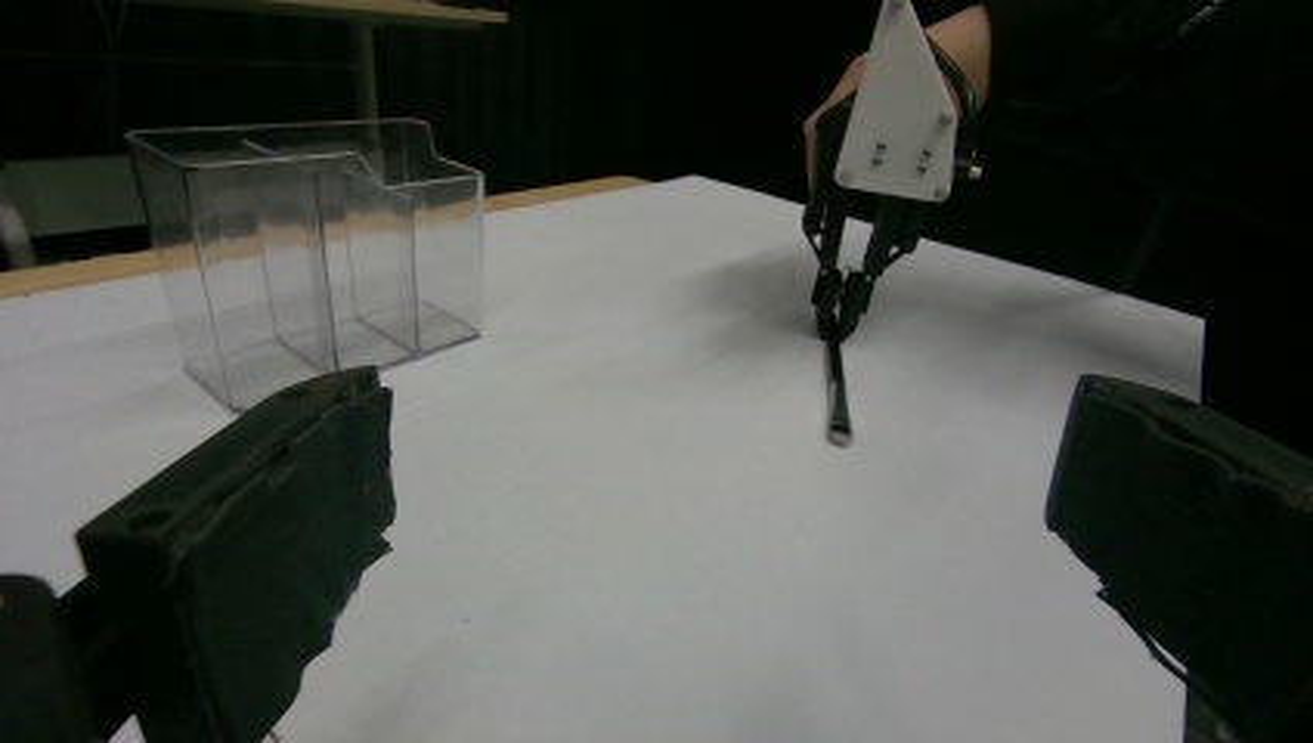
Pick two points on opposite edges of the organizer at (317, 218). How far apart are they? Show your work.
Physical size ≈ 13.3 cm
Edge pixels: (167, 275), (482, 197)
Size in the image = √((482 - 167)² + (275 - 197)²) = 325 px
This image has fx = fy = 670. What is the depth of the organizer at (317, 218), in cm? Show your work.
Distance = focal length · physical size / size in the image = 670 · 13.3 / 325 = 27.4 cm
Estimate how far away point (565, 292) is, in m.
0.428
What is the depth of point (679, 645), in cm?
20.1
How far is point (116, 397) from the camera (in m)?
0.275
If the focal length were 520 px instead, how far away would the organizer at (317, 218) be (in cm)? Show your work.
Distance = focal length · physical size / size in the image = 520 · 13.3 / 325 = 21.3 cm
